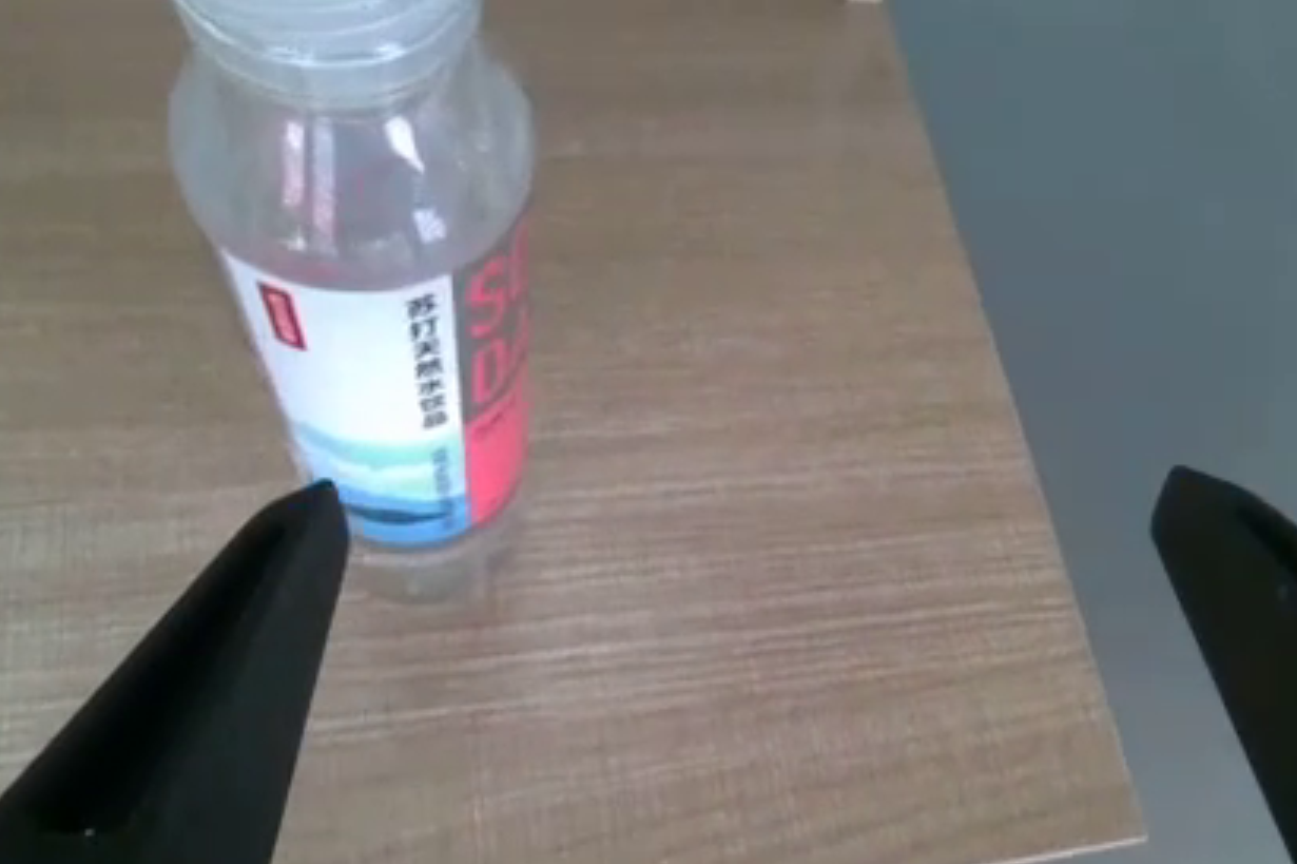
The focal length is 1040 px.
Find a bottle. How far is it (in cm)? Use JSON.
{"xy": [346, 109], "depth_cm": 14.5}
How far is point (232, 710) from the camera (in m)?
0.087
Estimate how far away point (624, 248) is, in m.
0.360
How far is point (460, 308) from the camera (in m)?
0.177
